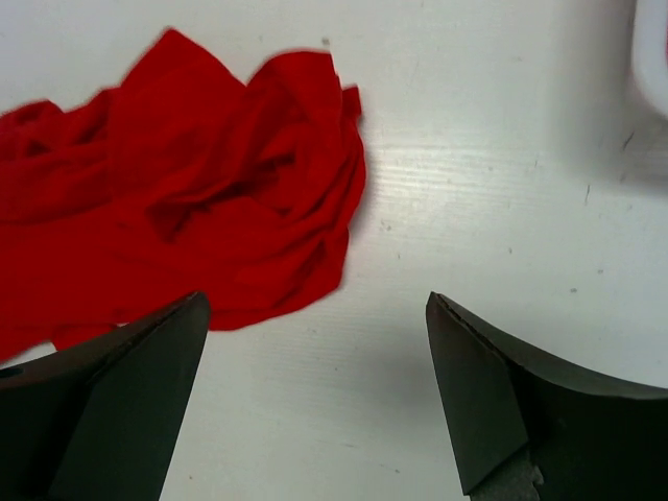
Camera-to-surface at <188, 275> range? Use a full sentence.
Measured from the camera, the surface at <188, 275> is 351 mm away.
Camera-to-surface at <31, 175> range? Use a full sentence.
Measured from the camera, the surface at <31, 175> is 353 mm away.
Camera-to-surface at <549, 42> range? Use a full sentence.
Measured from the camera, the surface at <549, 42> is 289 mm away.
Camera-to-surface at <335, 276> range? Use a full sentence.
Measured from the camera, the surface at <335, 276> is 322 mm away.
